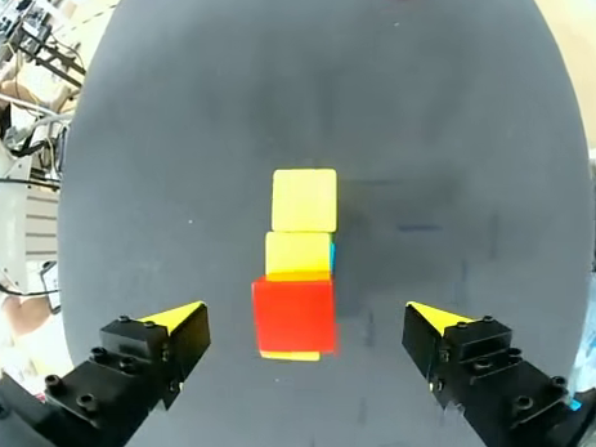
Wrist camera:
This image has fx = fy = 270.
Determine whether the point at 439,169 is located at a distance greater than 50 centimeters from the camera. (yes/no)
No.
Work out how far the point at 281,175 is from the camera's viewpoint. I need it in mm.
130 millimeters.
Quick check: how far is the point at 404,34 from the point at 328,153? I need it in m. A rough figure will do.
0.16 meters.
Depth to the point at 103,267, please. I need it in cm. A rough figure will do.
24 centimeters.
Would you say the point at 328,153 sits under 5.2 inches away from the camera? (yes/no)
No.
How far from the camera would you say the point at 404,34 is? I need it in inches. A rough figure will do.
8 inches.
